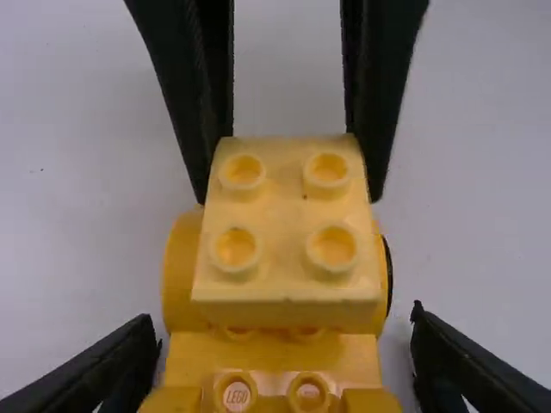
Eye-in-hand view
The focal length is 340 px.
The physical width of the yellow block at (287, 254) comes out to 33 mm.
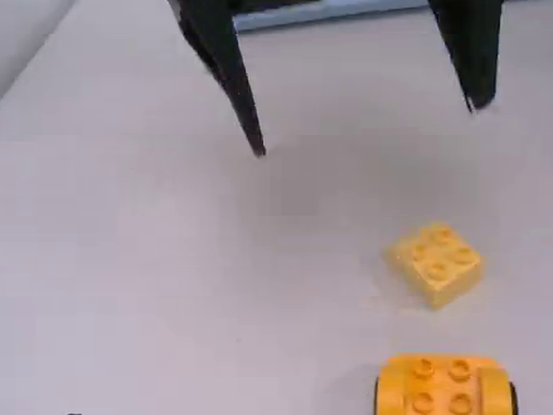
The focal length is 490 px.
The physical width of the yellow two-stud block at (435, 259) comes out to 42 mm.
